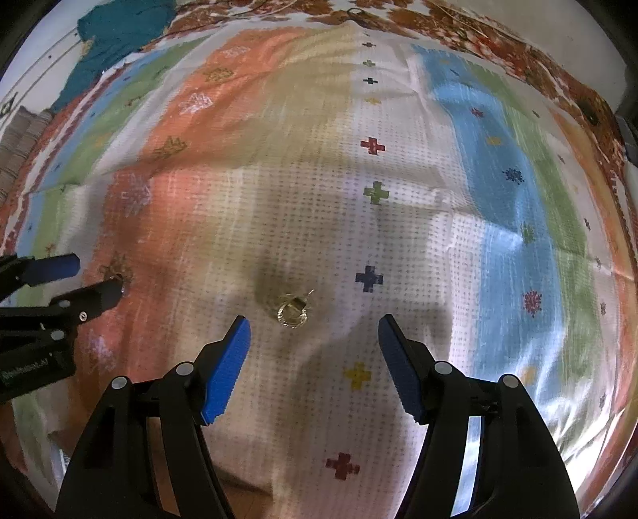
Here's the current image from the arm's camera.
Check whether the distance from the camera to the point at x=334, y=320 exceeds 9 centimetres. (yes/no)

yes

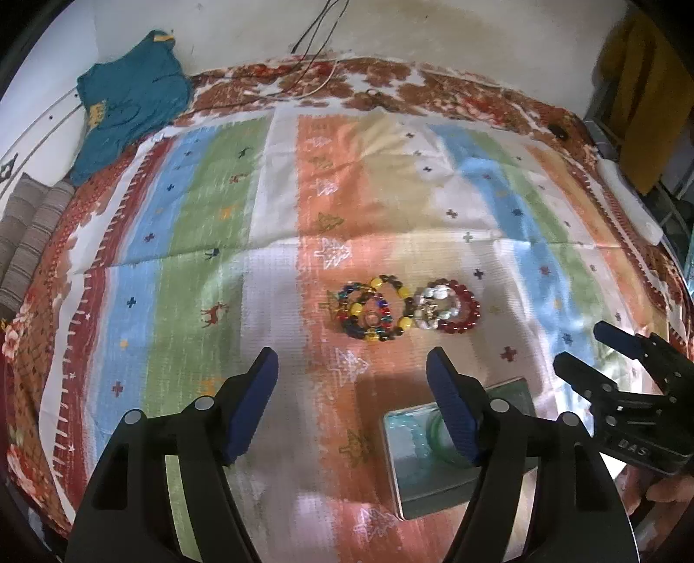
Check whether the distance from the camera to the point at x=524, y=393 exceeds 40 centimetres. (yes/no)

no

